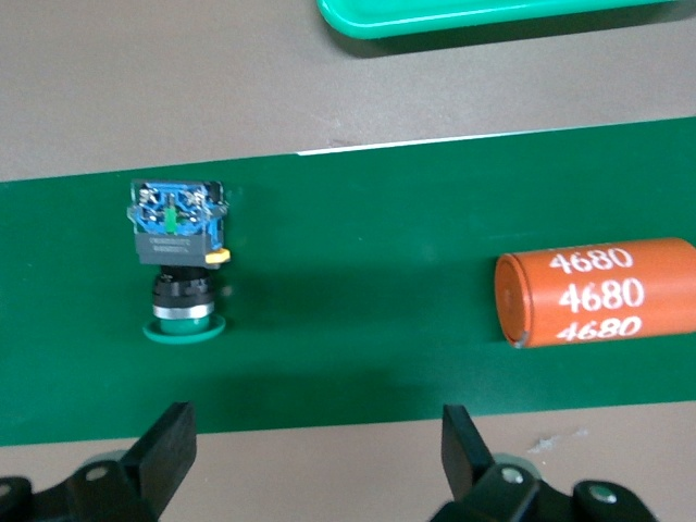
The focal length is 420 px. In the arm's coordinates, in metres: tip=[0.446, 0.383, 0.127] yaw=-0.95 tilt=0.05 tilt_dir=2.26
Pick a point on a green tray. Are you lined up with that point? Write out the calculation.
Green tray: at (359, 19)
Going straight down, the gripper lands at: (335, 359)
Offset right in the picture: about 0.012 m
Offset up in the picture: about 0.193 m
Picture right, in the arm's axes = (cos(yaw), sin(yaw)) = (cos(-0.95), sin(-0.95)) = (0.582, -0.813)
Picture up, in the arm's axes = (-sin(yaw), cos(yaw)) = (0.813, 0.582)
Move = offset right * picture right + offset up * picture up = 0.012 * (0.582, -0.813) + 0.193 * (0.813, 0.582) = (0.164, 0.103) m
Target = tip + move = (0.446, 0.383) + (0.164, 0.103) = (0.610, 0.486) m
Length of the move = sqrt(0.164^2 + 0.103^2) = 0.194 m
Lined up (within 0.02 m)? 0.194 >= 0.02, so no
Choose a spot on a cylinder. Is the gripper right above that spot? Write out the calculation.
Cylinder: at (632, 288)
Going straight down, the gripper lands at: (335, 359)
Offset right in the picture: about 0.129 m
Offset up in the picture: about 0.046 m
Picture right, in the arm's axes = (cos(yaw), sin(yaw)) = (cos(-0.95), sin(-0.95)) = (0.582, -0.813)
Picture up, in the arm's axes = (-sin(yaw), cos(yaw)) = (0.813, 0.582)
Move = offset right * picture right + offset up * picture up = 0.129 * (0.582, -0.813) + 0.046 * (0.813, 0.582) = (0.112, -0.078) m
Target = tip + move = (0.446, 0.383) + (0.112, -0.078) = (0.558, 0.305) m
Length of the move = sqrt(0.112^2 + (-0.078)^2) = 0.136 m
Lined up (within 0.02 m)? 0.136 >= 0.02, so no
